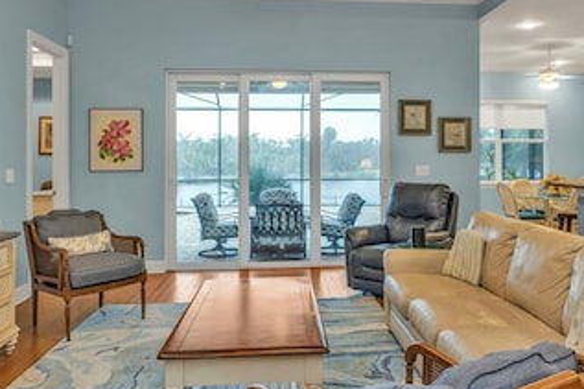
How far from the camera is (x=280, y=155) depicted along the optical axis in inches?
223

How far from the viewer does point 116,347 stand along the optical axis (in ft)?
11.3

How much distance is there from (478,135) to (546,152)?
3.89 metres

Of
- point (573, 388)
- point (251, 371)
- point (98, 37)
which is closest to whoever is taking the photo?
point (573, 388)

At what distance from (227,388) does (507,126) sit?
776 centimetres

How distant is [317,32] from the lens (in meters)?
5.45

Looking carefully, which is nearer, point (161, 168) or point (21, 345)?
point (21, 345)

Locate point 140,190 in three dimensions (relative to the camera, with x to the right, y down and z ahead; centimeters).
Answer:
(-159, -6, 552)

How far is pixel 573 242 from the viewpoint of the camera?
2585mm

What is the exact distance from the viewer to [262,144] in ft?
18.5

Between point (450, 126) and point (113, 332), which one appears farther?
point (450, 126)

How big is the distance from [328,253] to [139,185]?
2.20m

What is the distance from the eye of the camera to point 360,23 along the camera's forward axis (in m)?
5.47

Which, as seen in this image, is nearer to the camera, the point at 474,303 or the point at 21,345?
the point at 474,303

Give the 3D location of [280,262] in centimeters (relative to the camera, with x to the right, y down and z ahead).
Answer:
(-10, 73, 571)

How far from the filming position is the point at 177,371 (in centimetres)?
215

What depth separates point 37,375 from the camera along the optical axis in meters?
3.07

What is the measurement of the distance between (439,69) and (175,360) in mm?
4571

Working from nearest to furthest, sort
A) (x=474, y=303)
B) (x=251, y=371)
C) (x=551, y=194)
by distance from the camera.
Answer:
(x=251, y=371) < (x=474, y=303) < (x=551, y=194)

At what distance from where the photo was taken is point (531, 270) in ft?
8.89

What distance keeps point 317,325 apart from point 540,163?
7834 mm

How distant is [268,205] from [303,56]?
169 cm

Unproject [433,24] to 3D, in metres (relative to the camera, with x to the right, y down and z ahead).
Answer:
(1.61, -1.92, 5.52)
